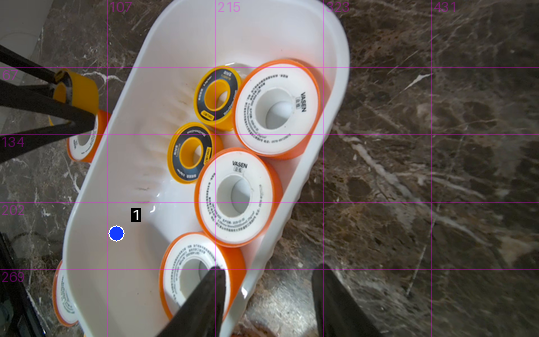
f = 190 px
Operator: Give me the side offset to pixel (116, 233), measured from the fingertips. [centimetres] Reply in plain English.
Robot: The TCP must translate sideways to align with pixel (116, 233), by 15.8 cm to the left.
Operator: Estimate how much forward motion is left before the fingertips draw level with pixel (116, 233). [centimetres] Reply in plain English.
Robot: The along-axis distance from the fingertips to pixel (116, 233) works out to 8.2 cm.
